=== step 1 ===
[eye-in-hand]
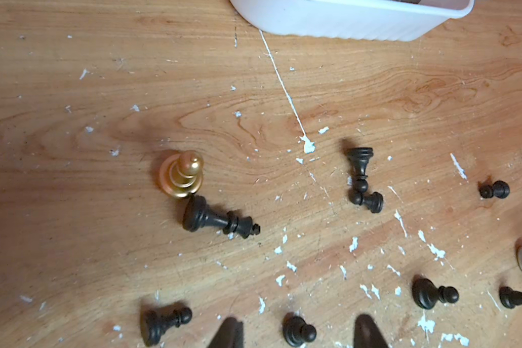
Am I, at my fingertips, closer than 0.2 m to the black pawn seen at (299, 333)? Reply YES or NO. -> YES.
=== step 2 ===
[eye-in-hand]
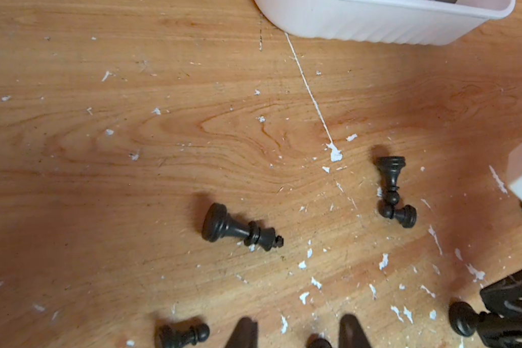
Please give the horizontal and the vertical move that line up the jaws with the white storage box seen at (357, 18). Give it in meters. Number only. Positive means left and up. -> -0.043, 0.050
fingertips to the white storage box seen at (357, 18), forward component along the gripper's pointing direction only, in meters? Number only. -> 0.188
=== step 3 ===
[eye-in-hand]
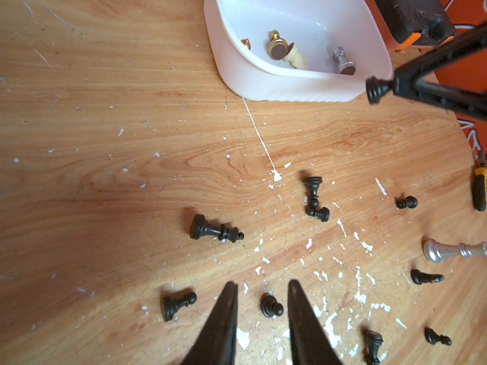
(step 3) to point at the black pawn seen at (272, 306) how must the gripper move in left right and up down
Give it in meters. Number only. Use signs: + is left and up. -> -0.009, -0.087
